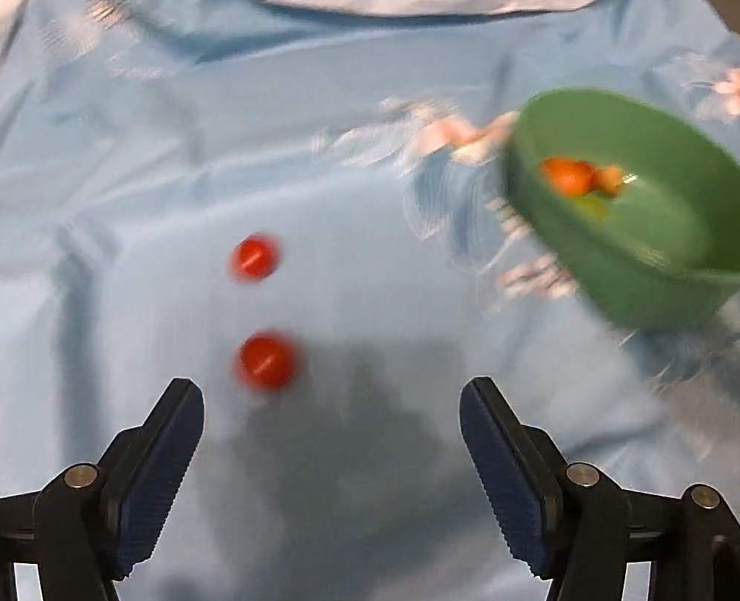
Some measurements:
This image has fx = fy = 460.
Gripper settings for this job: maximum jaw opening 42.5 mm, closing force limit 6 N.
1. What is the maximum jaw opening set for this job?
The maximum jaw opening is set to 42.5 mm.
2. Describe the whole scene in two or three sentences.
Two small round red objects that look like cherry tomatoes lie on a light blue cloth with a floral pattern. A green bowl with a few orange and yellowish items inside sits on the right. The two dark jaws of an open gripper reach in from the bottom of the view.
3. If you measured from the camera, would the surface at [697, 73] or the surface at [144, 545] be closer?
The surface at [144, 545].
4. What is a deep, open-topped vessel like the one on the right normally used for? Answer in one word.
Holding
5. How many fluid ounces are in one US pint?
16 fluid ounces
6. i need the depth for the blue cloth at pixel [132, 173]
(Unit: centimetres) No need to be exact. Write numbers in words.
Twenty-nine centimetres.
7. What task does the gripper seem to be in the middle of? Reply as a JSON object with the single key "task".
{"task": "picking up small round items and putting them in a container"}
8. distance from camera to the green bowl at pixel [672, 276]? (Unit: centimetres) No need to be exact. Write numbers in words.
Nineteen centimetres.
